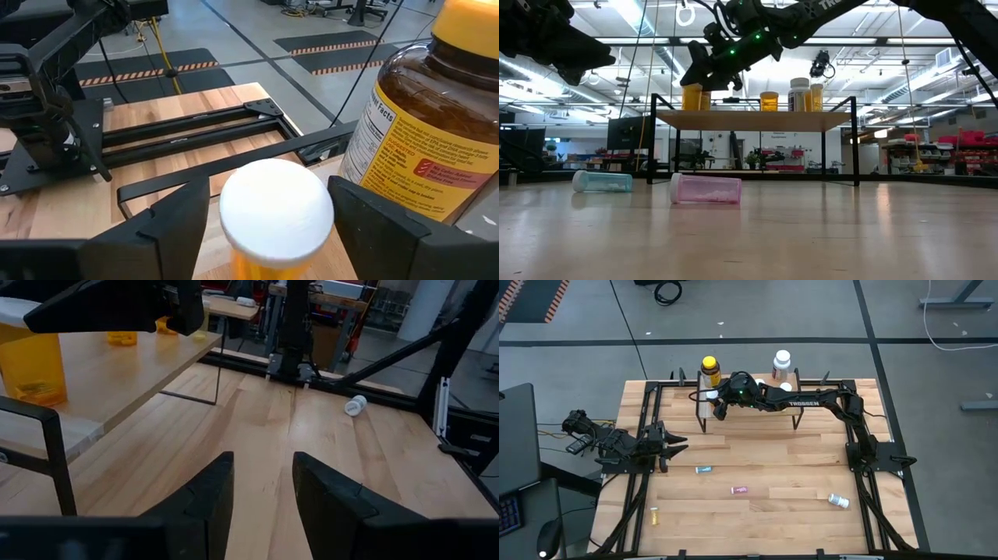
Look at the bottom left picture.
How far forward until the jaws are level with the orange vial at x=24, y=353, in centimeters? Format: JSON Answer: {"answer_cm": 10}
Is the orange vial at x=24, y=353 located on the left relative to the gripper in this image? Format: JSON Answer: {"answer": true}
